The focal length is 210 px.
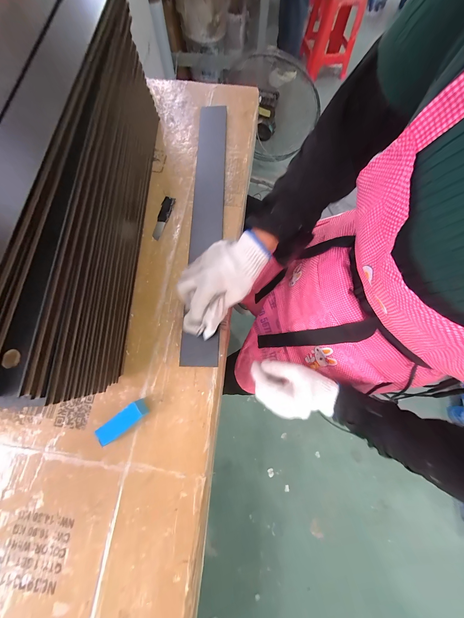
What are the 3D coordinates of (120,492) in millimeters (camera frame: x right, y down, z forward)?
(-156, 256, 286)

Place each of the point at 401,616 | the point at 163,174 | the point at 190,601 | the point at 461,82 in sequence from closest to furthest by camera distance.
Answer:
the point at 461,82 → the point at 190,601 → the point at 163,174 → the point at 401,616

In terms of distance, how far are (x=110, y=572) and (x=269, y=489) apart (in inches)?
34.64

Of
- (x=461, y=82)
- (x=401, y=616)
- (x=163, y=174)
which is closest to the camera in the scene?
(x=461, y=82)

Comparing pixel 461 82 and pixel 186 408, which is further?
pixel 186 408

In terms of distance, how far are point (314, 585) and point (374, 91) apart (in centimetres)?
150.1

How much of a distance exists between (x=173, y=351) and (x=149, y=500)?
0.20 metres

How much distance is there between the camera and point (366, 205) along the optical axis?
21.7cm

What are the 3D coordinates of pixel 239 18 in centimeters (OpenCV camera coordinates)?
(5.3, -197.6, 139.6)

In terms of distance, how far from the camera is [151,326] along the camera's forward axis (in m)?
0.35

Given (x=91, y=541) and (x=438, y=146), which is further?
(x=91, y=541)

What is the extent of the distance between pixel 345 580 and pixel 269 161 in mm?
2267

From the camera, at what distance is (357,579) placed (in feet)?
2.84

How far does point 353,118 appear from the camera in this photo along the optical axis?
23.5cm

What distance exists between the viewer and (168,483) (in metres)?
0.29

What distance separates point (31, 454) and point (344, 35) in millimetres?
2577

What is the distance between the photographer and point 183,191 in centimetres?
44.0

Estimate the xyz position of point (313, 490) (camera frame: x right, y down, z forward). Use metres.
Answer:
(0.375, 0.835, 0.944)

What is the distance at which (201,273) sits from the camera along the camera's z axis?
0.29 meters

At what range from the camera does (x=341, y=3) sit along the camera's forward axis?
4.122 feet

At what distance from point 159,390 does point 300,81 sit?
1444 millimetres

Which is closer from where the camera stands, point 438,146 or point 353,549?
point 438,146

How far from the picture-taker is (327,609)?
80.8 centimetres
